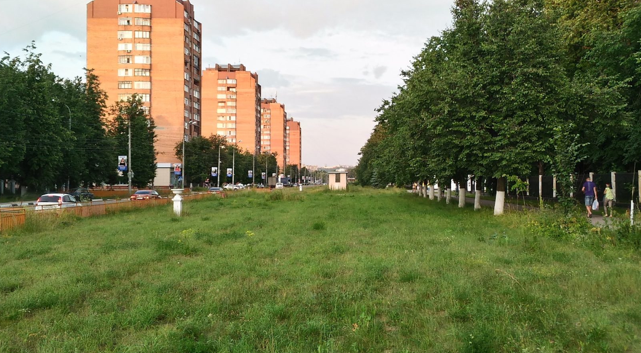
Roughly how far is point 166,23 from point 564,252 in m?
78.6

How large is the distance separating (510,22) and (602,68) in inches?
315

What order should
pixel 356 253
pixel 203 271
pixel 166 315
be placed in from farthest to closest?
1. pixel 356 253
2. pixel 203 271
3. pixel 166 315

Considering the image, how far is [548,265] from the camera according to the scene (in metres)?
8.10

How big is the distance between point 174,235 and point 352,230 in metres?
5.56

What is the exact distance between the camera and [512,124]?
17.5m

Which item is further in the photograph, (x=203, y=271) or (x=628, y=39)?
(x=628, y=39)

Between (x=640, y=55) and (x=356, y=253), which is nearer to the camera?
(x=356, y=253)

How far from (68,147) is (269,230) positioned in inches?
1434

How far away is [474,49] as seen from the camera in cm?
2035

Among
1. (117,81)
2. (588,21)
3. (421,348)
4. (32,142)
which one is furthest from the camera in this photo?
(117,81)

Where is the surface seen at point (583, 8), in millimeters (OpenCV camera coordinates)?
(15957, -10176, 26296)

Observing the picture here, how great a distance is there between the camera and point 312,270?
8130 mm

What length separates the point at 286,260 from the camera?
9288 mm

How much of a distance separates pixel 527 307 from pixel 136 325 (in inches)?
188

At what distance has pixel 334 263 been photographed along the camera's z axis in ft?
29.1

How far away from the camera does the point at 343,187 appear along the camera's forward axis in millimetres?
71425

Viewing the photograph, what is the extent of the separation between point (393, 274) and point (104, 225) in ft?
43.9

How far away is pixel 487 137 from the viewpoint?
18.4 metres

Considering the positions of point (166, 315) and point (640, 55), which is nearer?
point (166, 315)

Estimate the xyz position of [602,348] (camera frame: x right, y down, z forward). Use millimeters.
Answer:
(2698, 1640, 4213)

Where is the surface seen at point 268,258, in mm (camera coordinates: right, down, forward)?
(-1103, 1774, 9660)

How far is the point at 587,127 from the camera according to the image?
19924 millimetres
